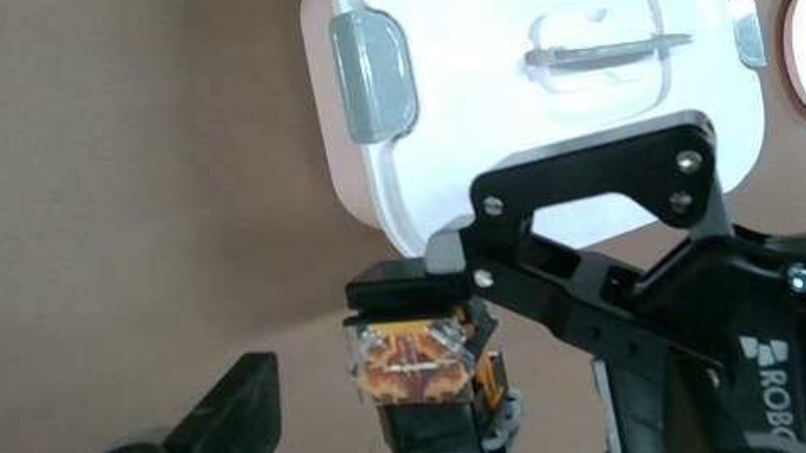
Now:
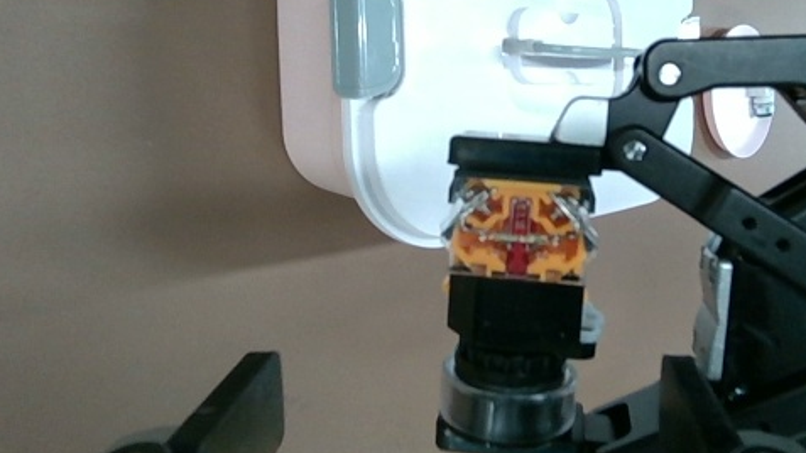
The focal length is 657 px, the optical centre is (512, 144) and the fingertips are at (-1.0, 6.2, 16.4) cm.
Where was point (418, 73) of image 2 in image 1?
[436, 105]
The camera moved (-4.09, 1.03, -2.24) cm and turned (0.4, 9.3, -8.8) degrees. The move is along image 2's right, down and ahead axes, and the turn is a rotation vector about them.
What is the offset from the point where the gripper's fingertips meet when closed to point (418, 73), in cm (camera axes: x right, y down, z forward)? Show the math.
Same point in image 1: (436, 105)
Lens distortion: small
With the camera's turn undone = (436, 105) rotated by (-0.4, -9.3, 8.8) degrees = (332, 89)
Disparity in x = 332 - 418 = -86 px
Pixels from centre = 332 - 512 = -180 px
Depth = (focal length · move right - pixels from centre · move ahead) / disparity = (657 · (-4.09) - (-180) · (-2.24)) / (-86) = (-2687.13 - 403.2) / (-86) = -3090.33 / (-86) = 35.9 cm
Right of the camera = (x - centre x) · depth / focal length = (418 - 512) · 35.9 / 657 = -5.1 cm
Down from the camera = (y - centre y) · depth / focal length = (73 - 144) · 35.9 / 657 = -3.9 cm
Offset = (right, down, depth) - fingertips = (-5.1, -3.9, 35.9) - (-1.0, 6.2, 16.4) = (-4.1, -10.1, 19.5) cm
Between the fingers? no
